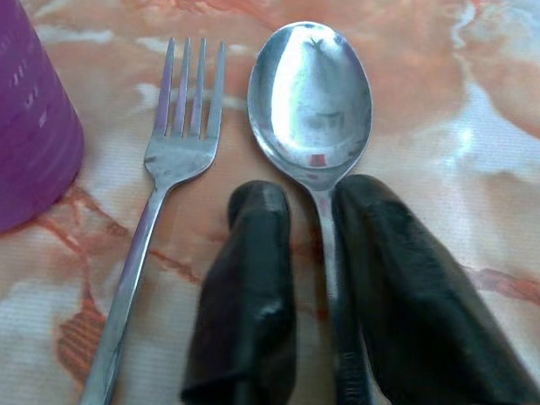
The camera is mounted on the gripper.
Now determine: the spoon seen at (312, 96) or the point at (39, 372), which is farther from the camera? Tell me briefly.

Probably the spoon seen at (312, 96).

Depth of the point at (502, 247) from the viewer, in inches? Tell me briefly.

Somewhere near 3.9 inches.

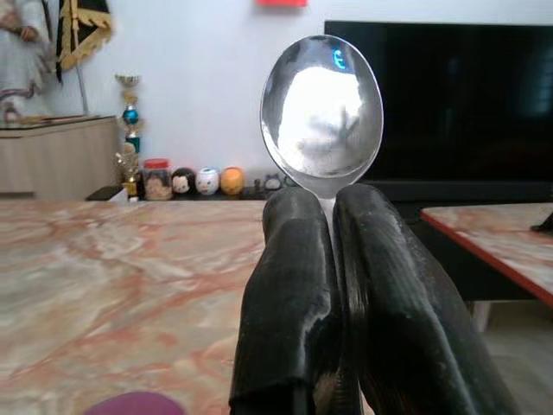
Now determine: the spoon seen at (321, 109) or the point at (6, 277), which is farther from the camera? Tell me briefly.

Probably the point at (6, 277).

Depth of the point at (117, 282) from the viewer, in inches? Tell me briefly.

Somewhere near 19.6 inches.

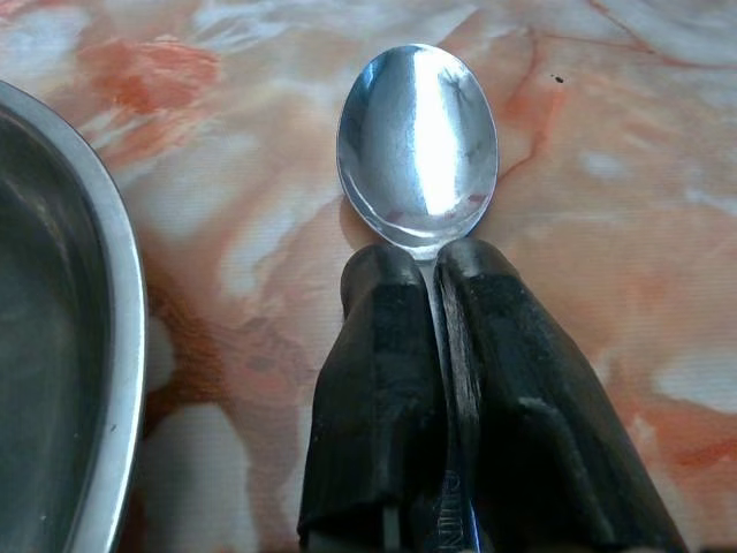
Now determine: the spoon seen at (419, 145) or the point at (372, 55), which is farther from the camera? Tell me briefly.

Probably the point at (372, 55).

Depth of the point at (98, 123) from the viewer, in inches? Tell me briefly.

Somewhere near 5.7 inches.

